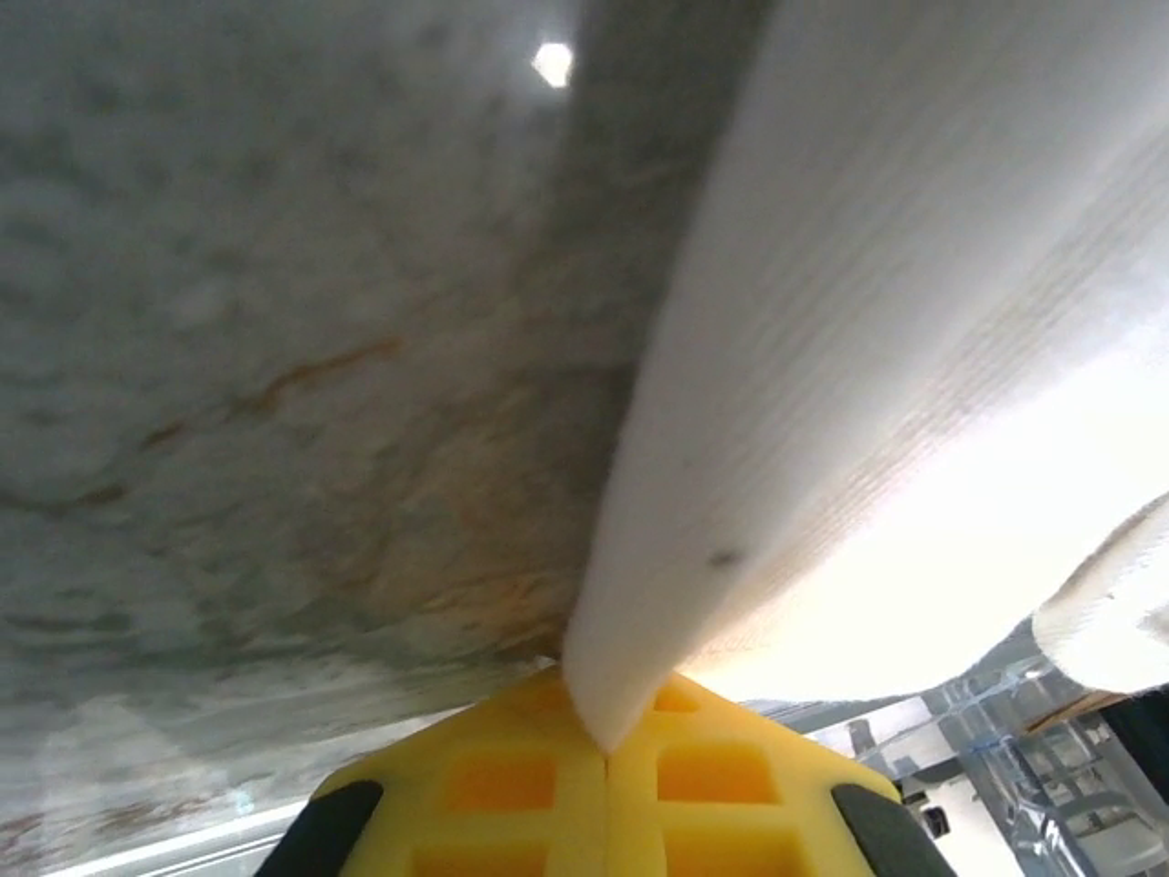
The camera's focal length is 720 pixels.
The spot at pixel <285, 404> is 0.0 centimetres above the counter.
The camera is 3.0 centimetres above the counter.
